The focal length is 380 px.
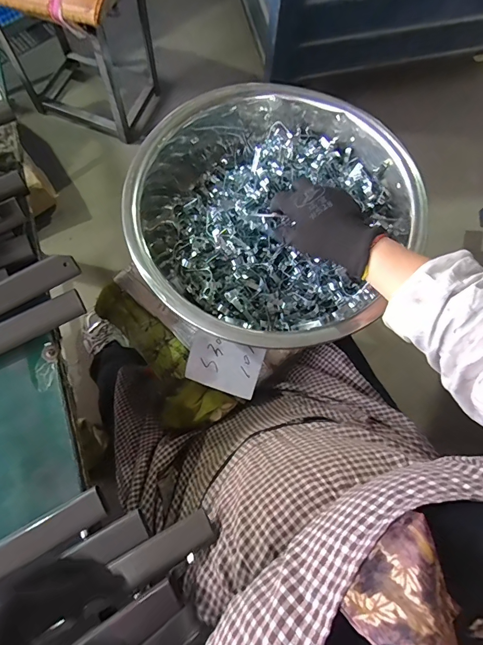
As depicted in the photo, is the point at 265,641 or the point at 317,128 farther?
the point at 317,128

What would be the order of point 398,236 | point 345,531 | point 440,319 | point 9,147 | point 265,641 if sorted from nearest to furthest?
point 265,641
point 345,531
point 440,319
point 9,147
point 398,236

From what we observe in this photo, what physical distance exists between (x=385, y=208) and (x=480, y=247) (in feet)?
3.328

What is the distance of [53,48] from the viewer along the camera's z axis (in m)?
1.372

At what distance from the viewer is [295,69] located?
1.224 m

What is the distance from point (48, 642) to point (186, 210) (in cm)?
49.0

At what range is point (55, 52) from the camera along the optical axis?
1382mm

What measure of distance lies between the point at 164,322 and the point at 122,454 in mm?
201

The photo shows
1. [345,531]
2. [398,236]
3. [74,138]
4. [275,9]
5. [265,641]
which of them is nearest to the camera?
[265,641]

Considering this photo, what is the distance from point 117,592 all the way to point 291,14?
1301mm

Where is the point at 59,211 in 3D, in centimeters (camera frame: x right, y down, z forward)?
(-59.9, -36.4, 125.7)

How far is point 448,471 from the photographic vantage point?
23.1 cm

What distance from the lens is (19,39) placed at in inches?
57.60

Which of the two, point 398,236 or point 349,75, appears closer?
point 398,236

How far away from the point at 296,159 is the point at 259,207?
91mm

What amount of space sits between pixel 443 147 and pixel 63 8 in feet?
3.892

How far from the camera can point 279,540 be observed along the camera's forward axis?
302 mm

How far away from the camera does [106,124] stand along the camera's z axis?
4.347ft

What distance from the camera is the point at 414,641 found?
0.150 m

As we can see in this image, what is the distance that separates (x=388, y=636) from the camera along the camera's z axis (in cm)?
15.2

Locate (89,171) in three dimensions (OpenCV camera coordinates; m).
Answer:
(-0.516, -0.512, 1.293)

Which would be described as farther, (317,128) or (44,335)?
(317,128)

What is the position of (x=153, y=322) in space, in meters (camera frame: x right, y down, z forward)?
(-0.127, 0.000, 0.548)
